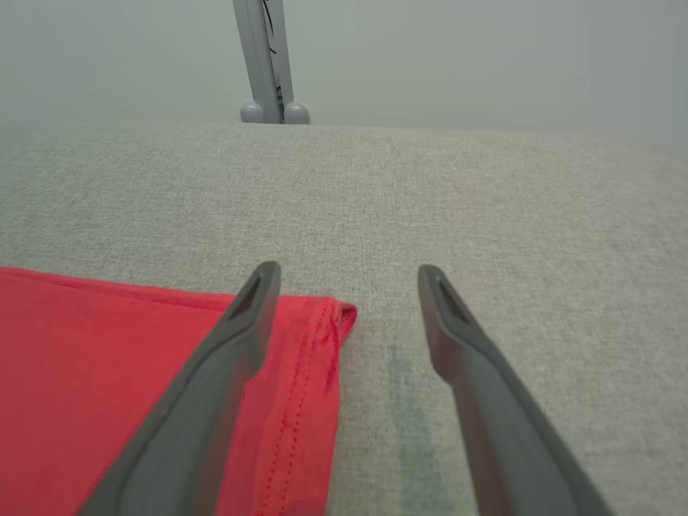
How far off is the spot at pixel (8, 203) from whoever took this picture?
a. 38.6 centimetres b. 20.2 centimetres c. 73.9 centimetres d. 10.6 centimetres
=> b.
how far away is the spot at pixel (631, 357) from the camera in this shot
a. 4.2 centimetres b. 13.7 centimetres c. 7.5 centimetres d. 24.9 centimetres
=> b.
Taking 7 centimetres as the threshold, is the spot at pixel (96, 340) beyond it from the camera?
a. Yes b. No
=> a.
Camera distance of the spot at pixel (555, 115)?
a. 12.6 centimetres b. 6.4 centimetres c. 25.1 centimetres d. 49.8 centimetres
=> d.
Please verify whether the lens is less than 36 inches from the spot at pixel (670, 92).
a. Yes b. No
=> a.
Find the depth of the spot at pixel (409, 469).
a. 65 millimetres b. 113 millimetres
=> b.
